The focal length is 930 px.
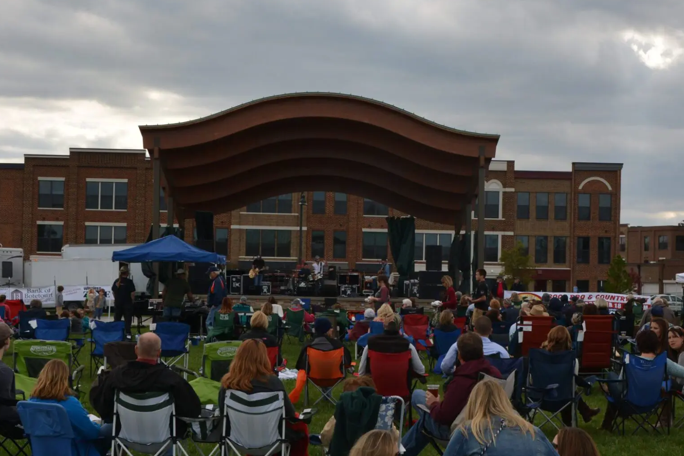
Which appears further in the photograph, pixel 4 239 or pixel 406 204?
pixel 4 239

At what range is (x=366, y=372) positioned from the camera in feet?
30.9

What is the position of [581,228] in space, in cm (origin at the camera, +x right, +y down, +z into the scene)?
(1476, 5, 5677)

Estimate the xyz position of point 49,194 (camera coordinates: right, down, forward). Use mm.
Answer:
(-16853, -1934, 54542)

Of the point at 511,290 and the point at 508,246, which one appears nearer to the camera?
the point at 511,290

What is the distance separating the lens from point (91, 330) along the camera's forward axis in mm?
15389

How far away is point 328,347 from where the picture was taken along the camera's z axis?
35.6ft

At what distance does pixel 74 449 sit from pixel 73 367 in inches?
295

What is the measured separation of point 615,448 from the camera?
930cm

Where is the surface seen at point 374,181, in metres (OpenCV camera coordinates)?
(1.01, -1.46, 29.25)

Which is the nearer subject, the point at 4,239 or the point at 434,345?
the point at 434,345

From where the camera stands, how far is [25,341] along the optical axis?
11.7 m

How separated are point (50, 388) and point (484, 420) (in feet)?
13.5

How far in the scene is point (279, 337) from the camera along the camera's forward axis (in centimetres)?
1657

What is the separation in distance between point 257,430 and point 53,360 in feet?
6.20

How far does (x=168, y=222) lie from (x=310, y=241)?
28352 mm

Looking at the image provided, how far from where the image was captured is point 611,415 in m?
10.3

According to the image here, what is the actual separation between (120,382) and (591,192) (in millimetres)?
52349

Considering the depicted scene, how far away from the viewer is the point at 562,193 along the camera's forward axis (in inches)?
2227

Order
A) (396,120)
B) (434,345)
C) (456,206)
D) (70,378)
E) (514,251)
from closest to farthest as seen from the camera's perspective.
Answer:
(70,378)
(434,345)
(396,120)
(456,206)
(514,251)

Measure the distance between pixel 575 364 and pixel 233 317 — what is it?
8084 millimetres

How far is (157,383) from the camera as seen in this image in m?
7.47

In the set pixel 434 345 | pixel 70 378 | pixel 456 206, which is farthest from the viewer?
pixel 456 206
